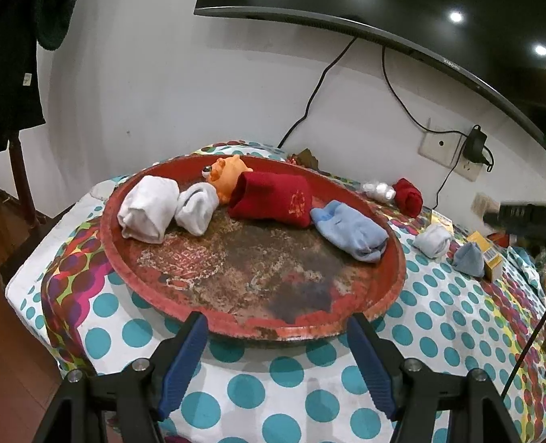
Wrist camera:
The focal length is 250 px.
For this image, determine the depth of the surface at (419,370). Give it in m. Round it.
Maybe 0.06 metres.

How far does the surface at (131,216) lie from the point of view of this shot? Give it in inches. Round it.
Looks like 8 inches.

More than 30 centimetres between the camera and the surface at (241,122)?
yes

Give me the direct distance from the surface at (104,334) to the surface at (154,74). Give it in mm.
Estimated: 639 millimetres.

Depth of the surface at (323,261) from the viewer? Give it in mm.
Roughly 266 millimetres from the viewpoint.

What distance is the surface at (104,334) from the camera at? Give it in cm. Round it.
It's roughly 14 centimetres from the lens.

